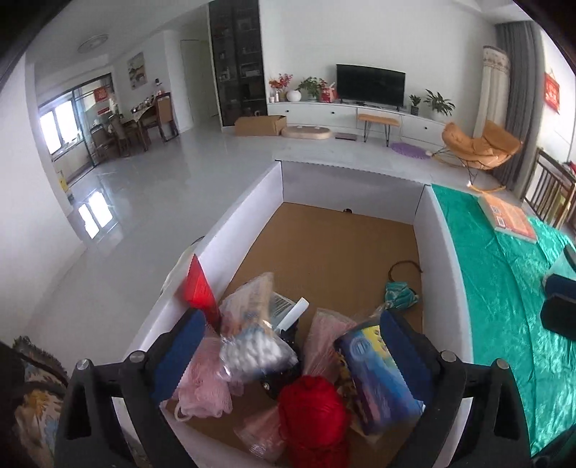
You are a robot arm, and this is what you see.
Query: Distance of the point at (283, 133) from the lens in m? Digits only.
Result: 2.56
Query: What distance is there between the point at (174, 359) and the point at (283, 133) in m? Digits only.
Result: 2.89
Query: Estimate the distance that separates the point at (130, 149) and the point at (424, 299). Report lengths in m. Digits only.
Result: 4.68
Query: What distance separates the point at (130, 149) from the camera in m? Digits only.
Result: 3.07
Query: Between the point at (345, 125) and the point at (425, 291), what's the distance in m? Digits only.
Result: 2.78
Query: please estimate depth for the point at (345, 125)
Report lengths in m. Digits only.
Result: 2.50
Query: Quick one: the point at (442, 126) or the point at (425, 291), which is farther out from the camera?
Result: point at (442, 126)
